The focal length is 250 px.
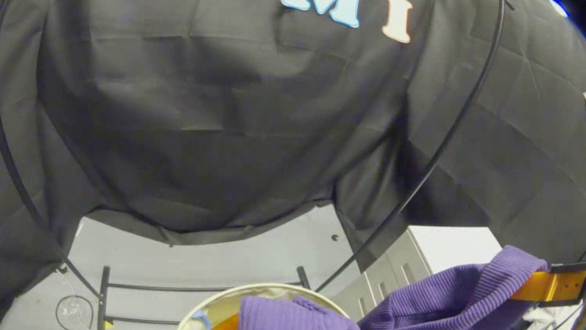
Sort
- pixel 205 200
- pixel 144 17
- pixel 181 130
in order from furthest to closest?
pixel 205 200 > pixel 181 130 > pixel 144 17

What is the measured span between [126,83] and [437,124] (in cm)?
121.8

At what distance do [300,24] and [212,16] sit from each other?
0.871ft

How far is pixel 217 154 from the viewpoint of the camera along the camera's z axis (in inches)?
33.90

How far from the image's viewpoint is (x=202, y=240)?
1167 mm

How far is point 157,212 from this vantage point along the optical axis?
959mm

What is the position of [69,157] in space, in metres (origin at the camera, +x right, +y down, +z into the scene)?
(-0.854, -0.058, 0.678)

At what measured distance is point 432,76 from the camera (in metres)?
0.88

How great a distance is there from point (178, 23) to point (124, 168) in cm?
64.0

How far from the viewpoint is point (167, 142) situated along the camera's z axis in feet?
2.54

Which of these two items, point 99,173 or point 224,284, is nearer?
point 99,173

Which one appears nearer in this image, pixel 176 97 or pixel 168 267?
pixel 176 97

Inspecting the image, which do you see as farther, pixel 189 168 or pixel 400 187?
pixel 400 187

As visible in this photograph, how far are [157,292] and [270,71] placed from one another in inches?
46.97

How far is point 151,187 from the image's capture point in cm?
88.7

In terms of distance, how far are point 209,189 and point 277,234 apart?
0.62 m

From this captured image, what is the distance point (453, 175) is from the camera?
0.95 meters

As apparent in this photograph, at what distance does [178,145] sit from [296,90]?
1.483 ft

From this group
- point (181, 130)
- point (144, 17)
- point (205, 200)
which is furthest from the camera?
point (205, 200)

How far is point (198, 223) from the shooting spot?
1.07 metres

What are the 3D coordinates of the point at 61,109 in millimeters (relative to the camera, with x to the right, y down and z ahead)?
(-781, -251, 560)

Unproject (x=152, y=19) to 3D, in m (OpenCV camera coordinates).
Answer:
(-0.388, -0.512, 0.532)

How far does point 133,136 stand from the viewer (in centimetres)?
72.6
